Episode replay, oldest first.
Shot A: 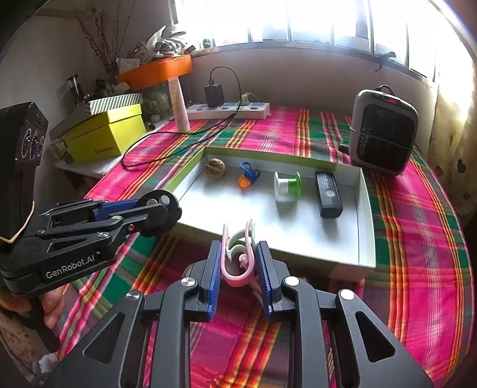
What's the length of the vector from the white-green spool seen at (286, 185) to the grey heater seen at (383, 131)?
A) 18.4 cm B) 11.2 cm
A
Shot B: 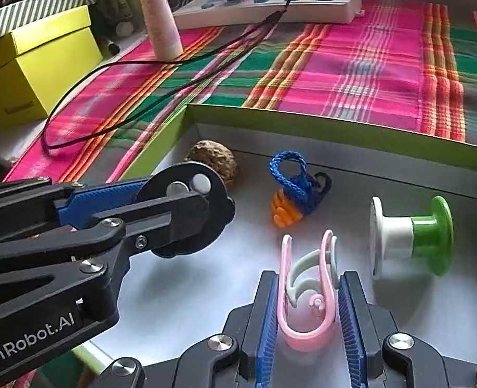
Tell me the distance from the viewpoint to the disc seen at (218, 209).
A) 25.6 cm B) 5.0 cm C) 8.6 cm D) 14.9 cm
D
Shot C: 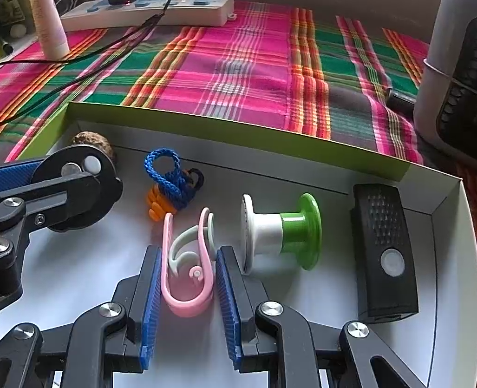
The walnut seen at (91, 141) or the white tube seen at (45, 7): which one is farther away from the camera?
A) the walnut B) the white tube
B
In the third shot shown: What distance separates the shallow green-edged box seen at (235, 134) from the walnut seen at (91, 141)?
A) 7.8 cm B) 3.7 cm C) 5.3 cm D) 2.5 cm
A
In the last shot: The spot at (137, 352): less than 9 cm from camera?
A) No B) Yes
B
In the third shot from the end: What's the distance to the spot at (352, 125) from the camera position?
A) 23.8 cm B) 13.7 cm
A
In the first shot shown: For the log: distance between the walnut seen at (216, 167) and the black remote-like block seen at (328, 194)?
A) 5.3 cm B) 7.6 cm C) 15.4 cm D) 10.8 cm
C
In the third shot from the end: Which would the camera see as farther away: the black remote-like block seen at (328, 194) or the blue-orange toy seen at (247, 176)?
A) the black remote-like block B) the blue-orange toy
B
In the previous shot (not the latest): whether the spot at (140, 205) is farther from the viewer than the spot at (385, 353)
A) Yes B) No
A
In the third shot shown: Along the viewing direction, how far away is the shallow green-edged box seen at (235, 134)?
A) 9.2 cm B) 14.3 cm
B
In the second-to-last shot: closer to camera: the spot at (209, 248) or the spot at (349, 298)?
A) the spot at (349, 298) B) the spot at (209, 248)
A
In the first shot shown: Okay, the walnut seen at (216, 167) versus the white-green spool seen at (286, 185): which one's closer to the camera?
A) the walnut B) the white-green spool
B
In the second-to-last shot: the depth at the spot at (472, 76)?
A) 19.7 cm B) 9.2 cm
A
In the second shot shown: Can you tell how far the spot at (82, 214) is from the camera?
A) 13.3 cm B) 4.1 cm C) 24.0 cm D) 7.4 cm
A
